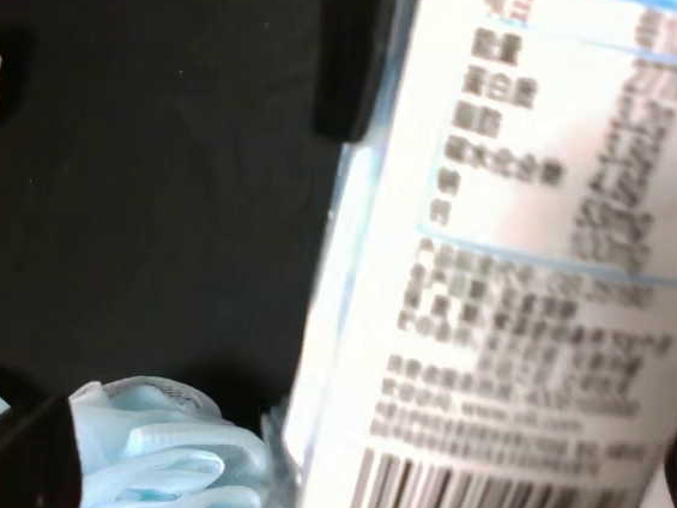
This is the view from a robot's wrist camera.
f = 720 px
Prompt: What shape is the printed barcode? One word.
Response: Rectangular

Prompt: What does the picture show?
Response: A blurry white carton with Chinese text and a barcode is close to the camera, with a pale blue mesh pouf beside it on a black surface.

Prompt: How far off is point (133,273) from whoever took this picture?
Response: ~15.5 inches.

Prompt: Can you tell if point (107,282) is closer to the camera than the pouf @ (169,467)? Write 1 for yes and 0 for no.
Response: 0

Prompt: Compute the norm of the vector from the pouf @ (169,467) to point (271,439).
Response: ~2.5 inches.

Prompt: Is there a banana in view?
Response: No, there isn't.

